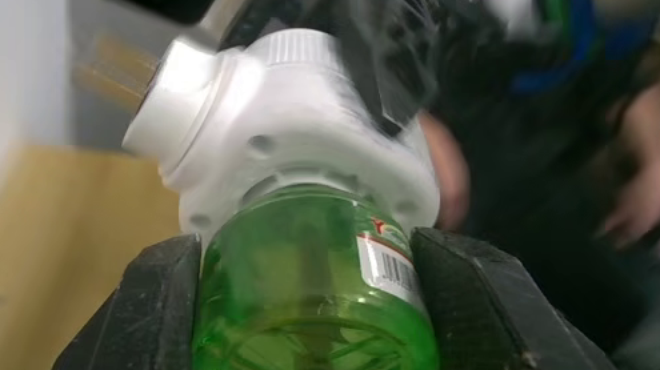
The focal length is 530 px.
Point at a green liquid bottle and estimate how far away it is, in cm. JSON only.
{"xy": [316, 321], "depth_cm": 7.7}
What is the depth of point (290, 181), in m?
0.103
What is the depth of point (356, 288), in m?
0.078
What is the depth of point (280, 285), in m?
0.080
